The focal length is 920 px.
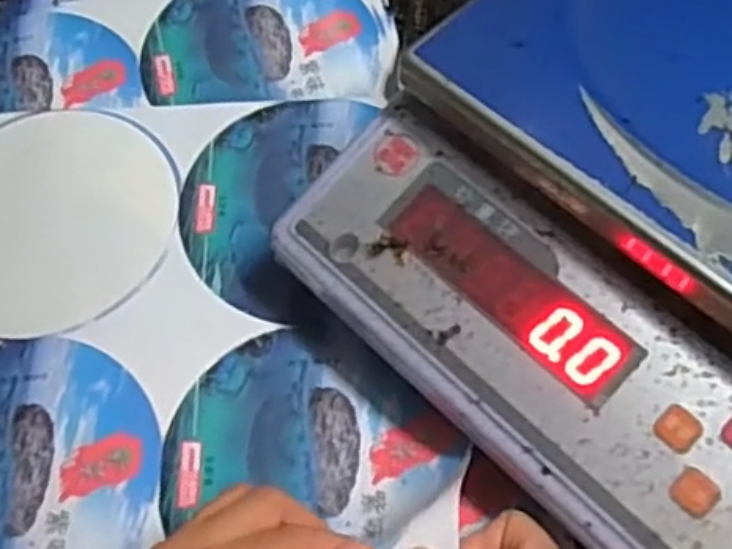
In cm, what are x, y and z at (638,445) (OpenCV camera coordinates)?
(11.2, 7.0, 38.3)

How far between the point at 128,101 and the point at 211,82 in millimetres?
52

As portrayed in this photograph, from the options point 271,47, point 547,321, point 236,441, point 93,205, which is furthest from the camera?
point 271,47

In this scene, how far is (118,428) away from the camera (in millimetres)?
458

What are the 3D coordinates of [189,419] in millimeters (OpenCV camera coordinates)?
(-88, 71, 458)

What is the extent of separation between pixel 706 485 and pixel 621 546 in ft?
0.137

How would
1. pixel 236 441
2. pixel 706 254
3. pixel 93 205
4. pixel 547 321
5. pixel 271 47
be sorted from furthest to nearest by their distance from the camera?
pixel 271 47 > pixel 93 205 > pixel 236 441 > pixel 547 321 > pixel 706 254

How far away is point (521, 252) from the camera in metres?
0.418

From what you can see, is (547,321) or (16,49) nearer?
(547,321)

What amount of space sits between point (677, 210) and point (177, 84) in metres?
0.317

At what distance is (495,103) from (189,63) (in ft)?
0.772

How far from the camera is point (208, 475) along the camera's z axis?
44.5 centimetres

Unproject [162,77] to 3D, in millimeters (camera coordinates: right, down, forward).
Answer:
(-126, -123, 561)

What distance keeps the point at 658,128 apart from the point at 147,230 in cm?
27.4

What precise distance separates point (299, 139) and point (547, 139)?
0.598 ft

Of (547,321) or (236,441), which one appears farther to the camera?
(236,441)

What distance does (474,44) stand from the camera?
0.430 meters

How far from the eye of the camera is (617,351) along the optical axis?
39.8cm

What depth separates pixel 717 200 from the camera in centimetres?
38.5

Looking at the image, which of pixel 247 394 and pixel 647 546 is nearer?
pixel 647 546

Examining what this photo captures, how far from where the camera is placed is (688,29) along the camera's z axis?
0.428 m

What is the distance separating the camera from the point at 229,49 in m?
0.571

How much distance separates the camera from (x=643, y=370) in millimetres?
391
